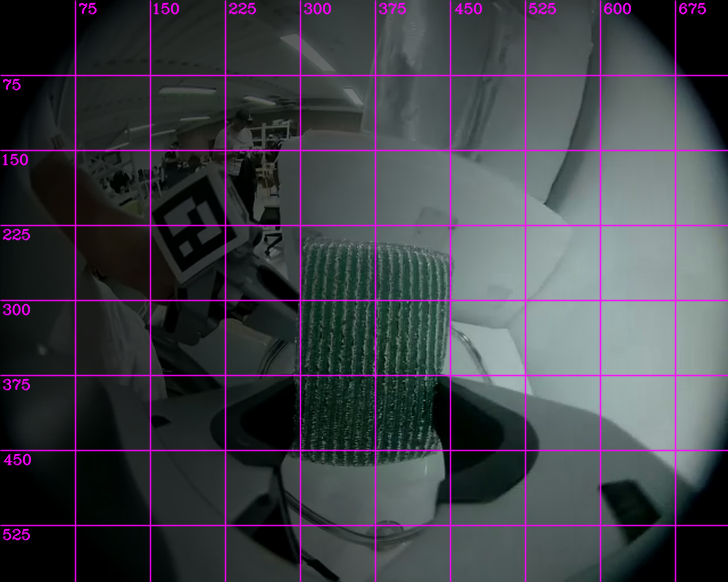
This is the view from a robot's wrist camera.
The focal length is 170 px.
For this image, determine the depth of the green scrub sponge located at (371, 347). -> Seen from the camera, the green scrub sponge located at (371, 347) lies at a depth of 73 mm.
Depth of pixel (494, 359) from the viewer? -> Pixel (494, 359) has a depth from the camera of 236 mm.
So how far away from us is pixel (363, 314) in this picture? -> From the viewpoint of this photo, pixel (363, 314) is 77 mm away.
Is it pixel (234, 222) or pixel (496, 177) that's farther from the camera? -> Between pixel (496, 177) and pixel (234, 222), the one that lies farther from the camera is pixel (496, 177).
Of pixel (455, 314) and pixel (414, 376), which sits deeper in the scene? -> Of pixel (455, 314) and pixel (414, 376), the more remote from the camera is pixel (455, 314).
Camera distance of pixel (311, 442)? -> Pixel (311, 442) has a depth from the camera of 65 mm.
